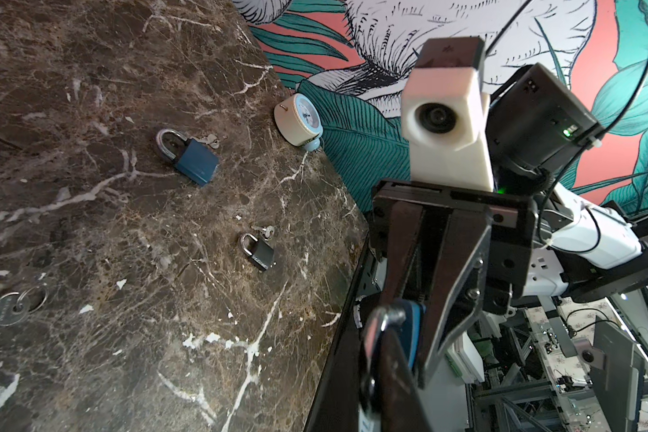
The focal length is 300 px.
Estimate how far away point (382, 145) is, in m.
0.736
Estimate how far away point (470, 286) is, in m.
0.167
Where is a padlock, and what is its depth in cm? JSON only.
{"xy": [195, 161], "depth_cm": 35.6}
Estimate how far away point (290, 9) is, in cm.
66.3
